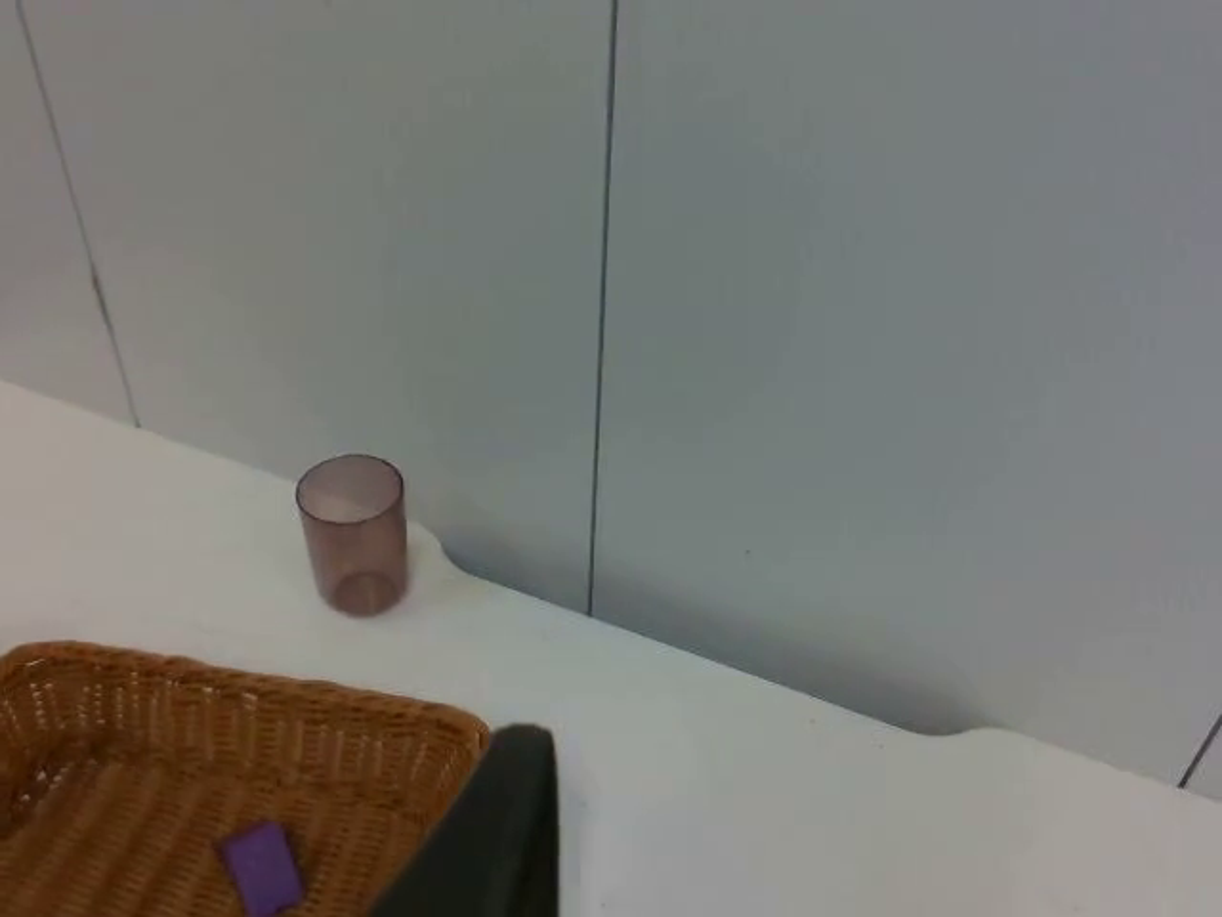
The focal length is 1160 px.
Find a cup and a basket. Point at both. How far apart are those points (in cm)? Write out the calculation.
Cup: pixel (354, 533), depth ≈ 75.3 cm
Basket: pixel (193, 755), depth ≈ 69.5 cm
Offset across the image ≈ 15.3 cm
Depth offset = 75.3 - 69.5 = 5.8 cm
Straight-line distance = √(offset across the image² + depth offset²) = √(15.3² + 5.8²) = 16.4 cm
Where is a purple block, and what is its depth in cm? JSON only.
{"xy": [258, 866], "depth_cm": 62.3}
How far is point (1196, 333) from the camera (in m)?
0.55
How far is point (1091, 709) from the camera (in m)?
0.73
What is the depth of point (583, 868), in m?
0.68
